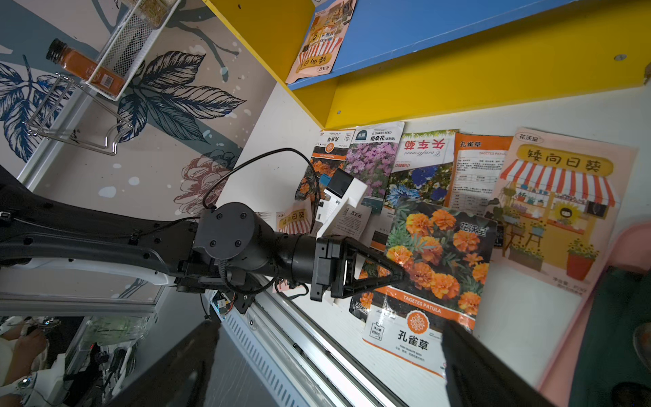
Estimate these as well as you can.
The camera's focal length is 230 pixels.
- Still short of the glossy marigold-print seed packet at (440,254) after the jaws advance 10 in straight ahead? Answer yes or no.
= no
- To get my fingers lined up with the glossy marigold-print seed packet at (440,254), which way and how far do I move sideways (inches)? Just the number. Count right as positive.
= 5.1
